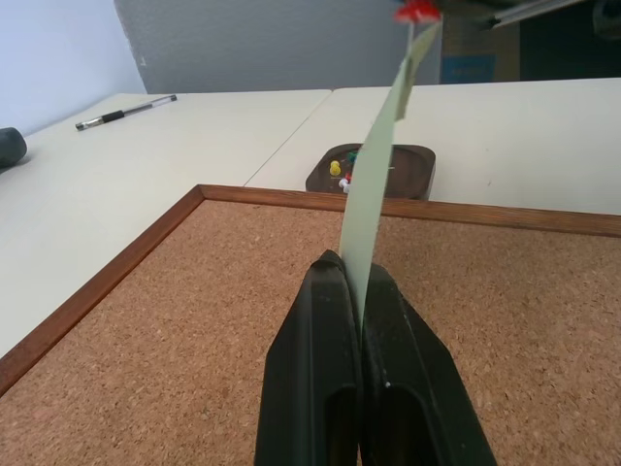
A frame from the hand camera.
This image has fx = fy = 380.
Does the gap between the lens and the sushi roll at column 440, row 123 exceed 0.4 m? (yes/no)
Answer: I can't find the sushi roll in this picture.
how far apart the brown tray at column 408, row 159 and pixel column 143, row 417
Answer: 0.239 m
